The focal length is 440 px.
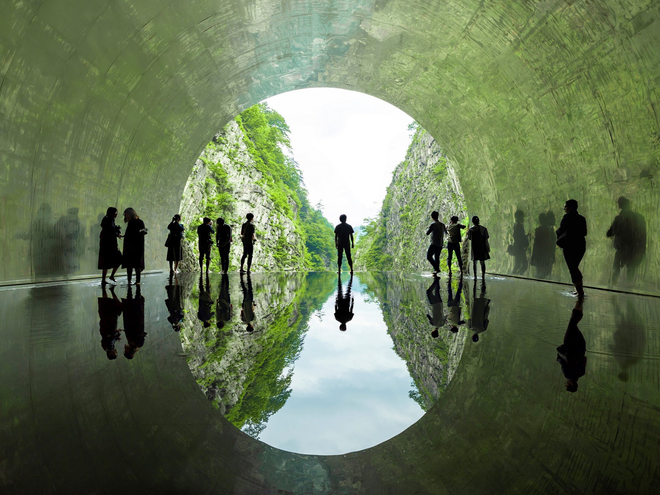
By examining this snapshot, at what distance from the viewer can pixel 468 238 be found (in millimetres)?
14709

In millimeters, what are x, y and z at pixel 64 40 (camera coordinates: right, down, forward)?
(-4812, -3742, 7924)

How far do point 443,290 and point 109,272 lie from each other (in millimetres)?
10116

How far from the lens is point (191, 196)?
93.1 feet

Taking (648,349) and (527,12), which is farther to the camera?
(527,12)

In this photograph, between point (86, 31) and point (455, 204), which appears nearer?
point (86, 31)

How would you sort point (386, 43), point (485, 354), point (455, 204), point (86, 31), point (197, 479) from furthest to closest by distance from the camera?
point (455, 204) > point (386, 43) > point (86, 31) > point (485, 354) > point (197, 479)

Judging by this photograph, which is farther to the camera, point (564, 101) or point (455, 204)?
point (455, 204)

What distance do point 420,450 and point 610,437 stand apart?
0.78 meters

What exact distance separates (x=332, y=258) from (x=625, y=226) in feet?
211

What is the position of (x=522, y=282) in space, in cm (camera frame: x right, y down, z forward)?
(512, 93, 1190)

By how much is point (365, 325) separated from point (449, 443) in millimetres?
3006

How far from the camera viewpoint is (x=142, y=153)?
521 inches

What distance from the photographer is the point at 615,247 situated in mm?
9067

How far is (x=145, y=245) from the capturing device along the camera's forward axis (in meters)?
15.8

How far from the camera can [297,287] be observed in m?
11.5

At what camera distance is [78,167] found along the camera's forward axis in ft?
34.2

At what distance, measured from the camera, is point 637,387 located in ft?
8.31

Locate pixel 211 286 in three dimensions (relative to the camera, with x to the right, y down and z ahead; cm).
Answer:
(-298, 98, 1109)

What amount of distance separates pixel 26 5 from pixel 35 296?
14.9 feet

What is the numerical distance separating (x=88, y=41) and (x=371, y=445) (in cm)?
942

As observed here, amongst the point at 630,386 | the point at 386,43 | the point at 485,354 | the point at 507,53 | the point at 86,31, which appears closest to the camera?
the point at 630,386

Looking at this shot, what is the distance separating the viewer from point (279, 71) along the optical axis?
546 inches
